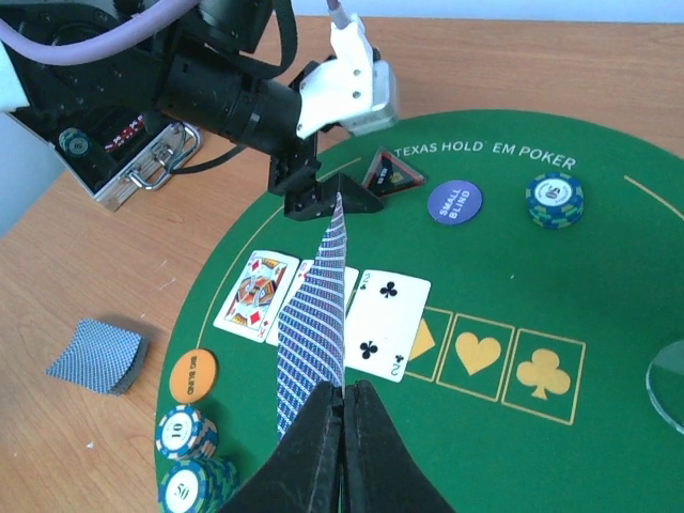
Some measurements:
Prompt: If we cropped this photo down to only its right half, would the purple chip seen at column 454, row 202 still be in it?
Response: Yes

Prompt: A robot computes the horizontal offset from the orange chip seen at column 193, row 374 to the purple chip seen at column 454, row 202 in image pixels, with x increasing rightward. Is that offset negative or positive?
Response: Positive

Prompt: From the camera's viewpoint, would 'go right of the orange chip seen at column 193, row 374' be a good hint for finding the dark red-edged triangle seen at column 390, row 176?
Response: Yes

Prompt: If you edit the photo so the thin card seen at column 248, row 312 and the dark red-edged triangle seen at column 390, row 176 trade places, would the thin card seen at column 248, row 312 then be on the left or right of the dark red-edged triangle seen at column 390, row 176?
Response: Right

